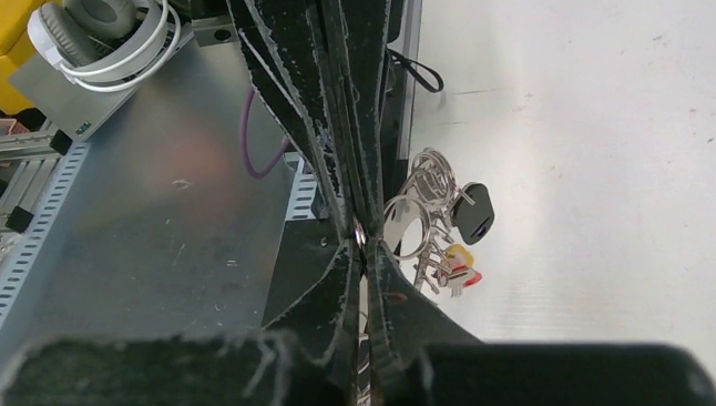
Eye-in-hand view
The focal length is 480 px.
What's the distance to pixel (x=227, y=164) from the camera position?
Maybe 574 millimetres.
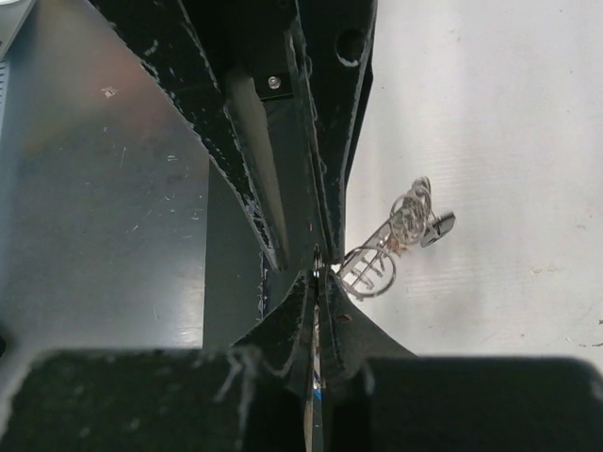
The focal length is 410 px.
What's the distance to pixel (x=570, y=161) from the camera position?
Maybe 337 millimetres.
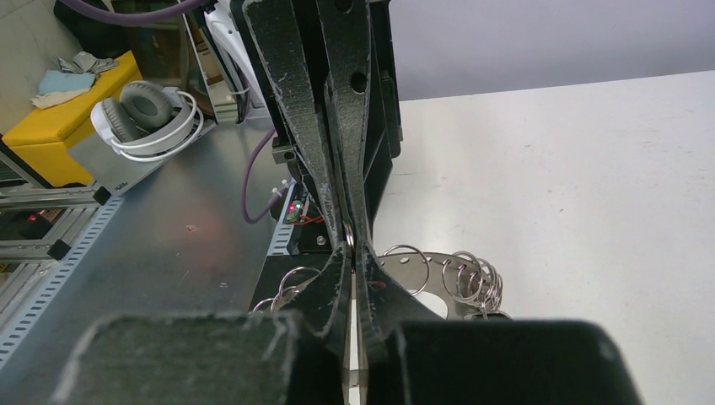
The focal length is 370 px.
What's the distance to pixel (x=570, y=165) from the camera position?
Maybe 522 millimetres.
